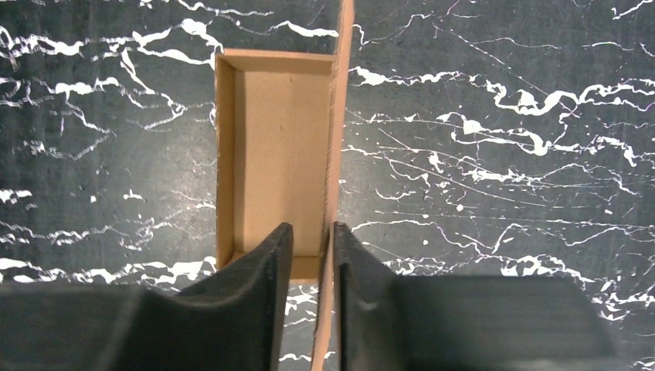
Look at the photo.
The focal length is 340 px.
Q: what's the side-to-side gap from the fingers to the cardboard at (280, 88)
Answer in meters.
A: Roughly 0.033 meters left.
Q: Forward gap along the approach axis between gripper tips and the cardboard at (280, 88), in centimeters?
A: Approximately 18.2 centimeters.
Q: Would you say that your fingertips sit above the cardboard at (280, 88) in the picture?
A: No.
